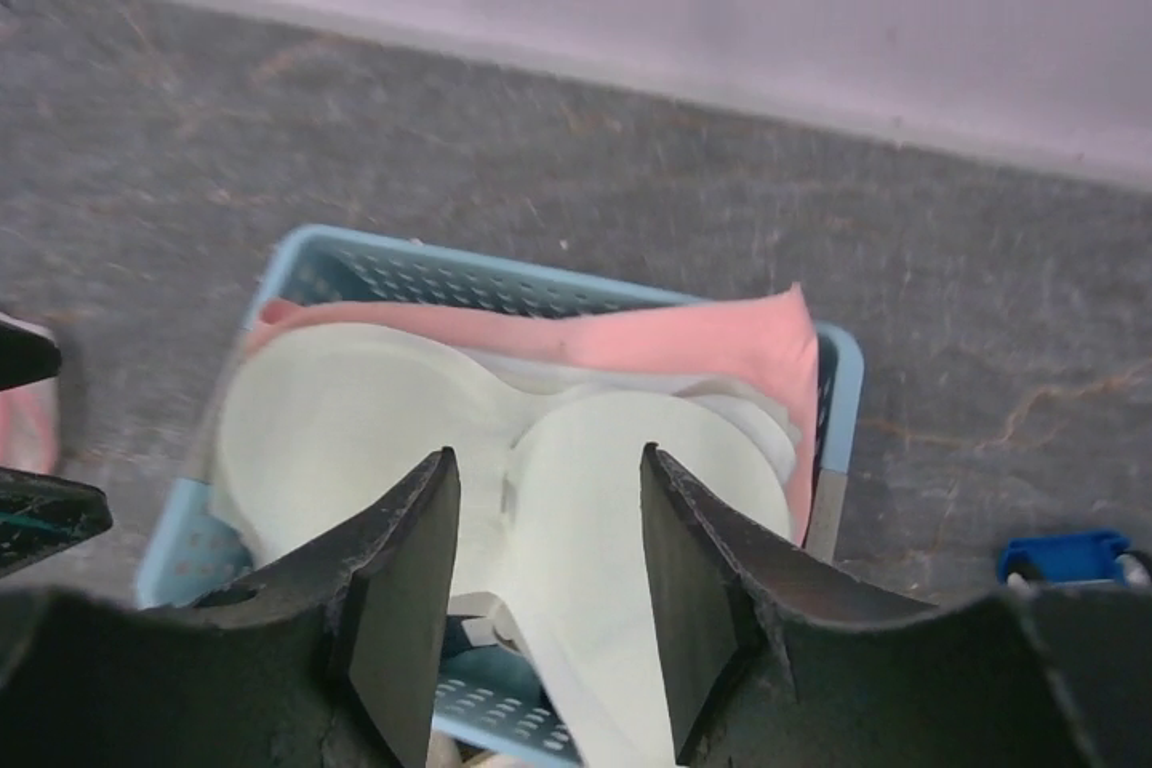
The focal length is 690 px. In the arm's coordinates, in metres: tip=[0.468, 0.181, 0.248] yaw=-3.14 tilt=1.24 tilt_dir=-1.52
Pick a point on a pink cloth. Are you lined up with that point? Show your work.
Pink cloth: pixel (746, 340)
Going straight down, the gripper lands at: (601, 545)
Offset right in the image ≈ 0.063 m
Offset up in the image ≈ 0.083 m
Image right, in the arm's axes = (cos(yaw), sin(yaw)) = (cos(-3.14), sin(-3.14)) = (-1.000, -0.002)
Image up, in the arm's axes = (-sin(yaw), cos(yaw)) = (0.002, -1.000)
Move = offset right × image right + offset up × image up = 0.063 × (-1.000, -0.002) + 0.083 × (0.002, -1.000) = (-0.063, -0.083) m
Target = tip + move = (0.468, 0.181) + (-0.063, -0.083) = (0.405, 0.098) m
Distance to move = √((-0.063)² + (-0.083)²) = 0.104 m
Lined up (within 0.02 m)? 0.104 ≥ 0.02, so no
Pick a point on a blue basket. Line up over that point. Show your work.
Blue basket: pixel (336, 264)
Going straight down, the gripper lands at: (601, 545)
Offset right in the image ≈ -0.149 m
Offset up in the image ≈ 0.161 m
Image right, in the arm's axes = (cos(yaw), sin(yaw)) = (cos(-3.14), sin(-3.14)) = (-1.000, -0.002)
Image up, in the arm's axes = (-sin(yaw), cos(yaw)) = (0.002, -1.000)
Move = offset right × image right + offset up × image up = -0.149 × (-1.000, -0.002) + 0.161 × (0.002, -1.000) = (0.149, -0.161) m
Target = tip + move = (0.468, 0.181) + (0.149, -0.161) = (0.617, 0.020) m
Distance to move = √(0.149² + (-0.161)²) = 0.219 m
Lined up already (within 0.02 m)? 0.219 ≥ 0.02, so no
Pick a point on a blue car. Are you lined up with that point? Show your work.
Blue car: pixel (1076, 559)
Going straight down, the gripper lands at: (601, 545)
Offset right in the image ≈ 0.217 m
Offset up in the image ≈ 0.000 m
Image right, in the arm's axes = (cos(yaw), sin(yaw)) = (cos(-3.14), sin(-3.14)) = (-1.000, -0.002)
Image up, in the arm's axes = (-sin(yaw), cos(yaw)) = (0.002, -1.000)
Move = offset right × image right + offset up × image up = 0.217 × (-1.000, -0.002) + 0.000 × (0.002, -1.000) = (-0.217, 0.000) m
Target = tip + move = (0.468, 0.181) + (-0.217, 0.000) = (0.251, 0.181) m
Distance to move = √((-0.217)² + 0.000²) = 0.217 m
Lined up (within 0.02 m)? 0.217 ≥ 0.02, so no
